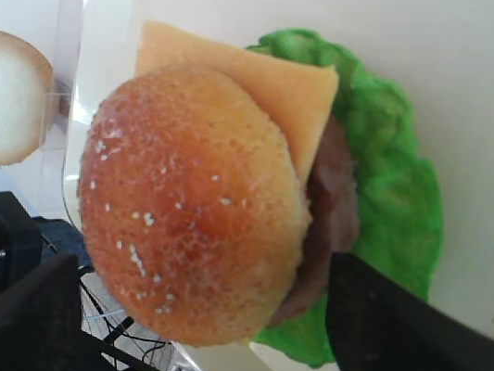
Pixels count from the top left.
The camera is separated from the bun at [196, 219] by 119 millimeters.
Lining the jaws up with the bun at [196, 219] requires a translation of 2 millimeters left and 17 millimeters up.
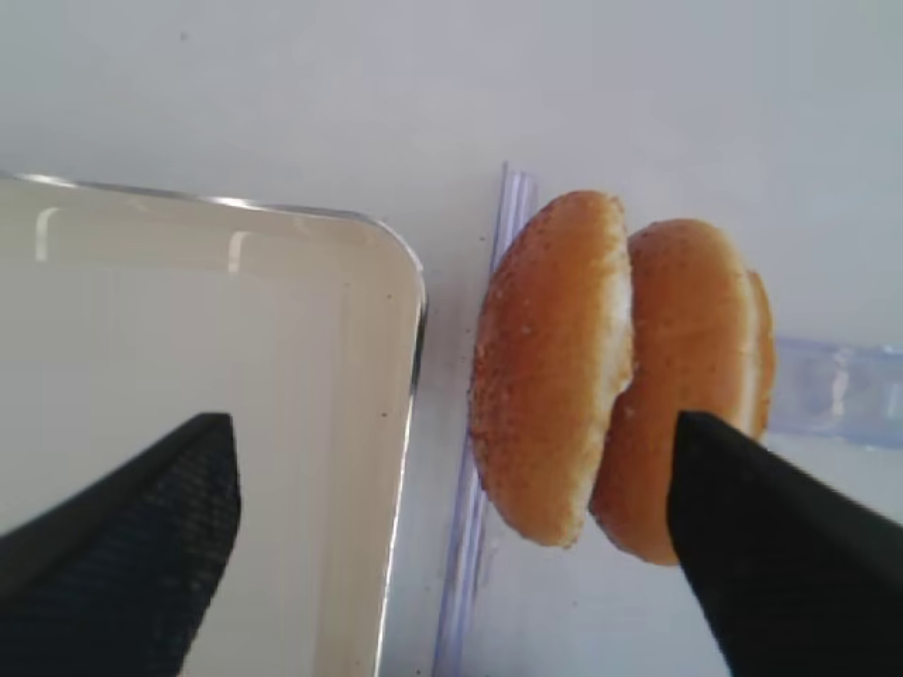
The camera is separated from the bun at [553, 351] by 148 millimeters.
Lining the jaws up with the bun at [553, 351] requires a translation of 22 millimeters right and 7 millimeters up.
